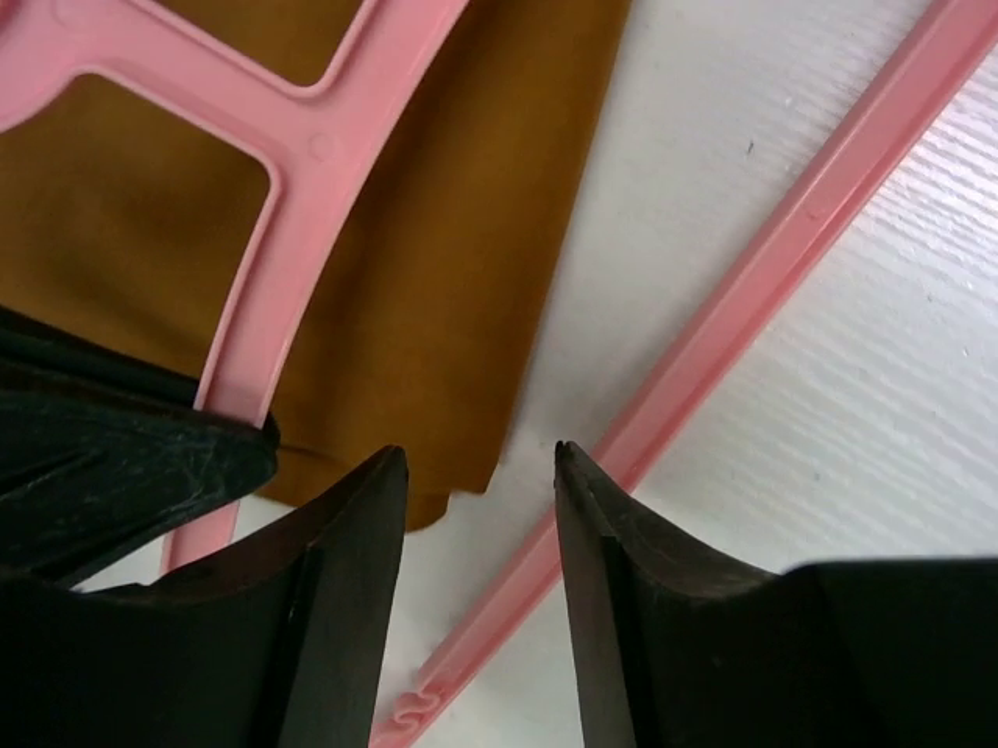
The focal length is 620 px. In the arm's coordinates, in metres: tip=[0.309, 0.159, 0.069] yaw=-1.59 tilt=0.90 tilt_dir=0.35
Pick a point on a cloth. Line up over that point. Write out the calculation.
Cloth: at (130, 209)
Where the gripper would land: (543, 433)
Gap right in the image ~ -0.133 m
Gap up in the image ~ 0.073 m
Image right, in the arm's axes = (cos(yaw), sin(yaw)) = (cos(-1.59), sin(-1.59)) = (-0.019, -1.000)
Image up, in the arm's axes = (-sin(yaw), cos(yaw)) = (1.000, -0.019)
Move = gap right * image right + gap up * image up = -0.133 * (-0.019, -1.000) + 0.073 * (1.000, -0.019) = (0.076, 0.132) m
New position = tip + move = (0.309, 0.159) + (0.076, 0.132) = (0.385, 0.291) m
Length of the move = sqrt(0.076**2 + 0.132**2) = 0.152 m
Lined up before moving (within 0.02 m)? 0.152 >= 0.02, so no
